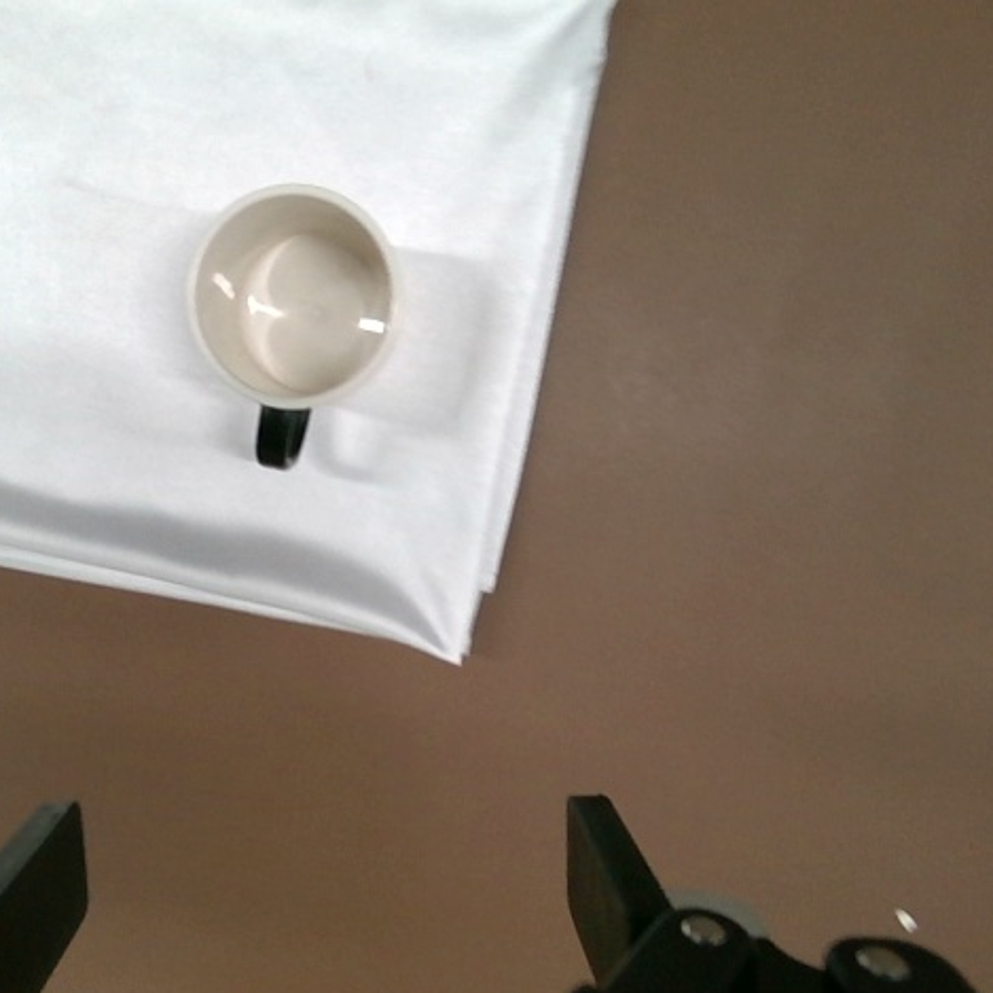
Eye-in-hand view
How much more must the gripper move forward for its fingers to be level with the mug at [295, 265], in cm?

29.1

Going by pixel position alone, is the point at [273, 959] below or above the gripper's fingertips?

below

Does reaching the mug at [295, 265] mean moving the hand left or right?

left

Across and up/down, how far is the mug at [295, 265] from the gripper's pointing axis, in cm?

left 3.2, then up 15.8

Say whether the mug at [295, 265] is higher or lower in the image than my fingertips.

higher

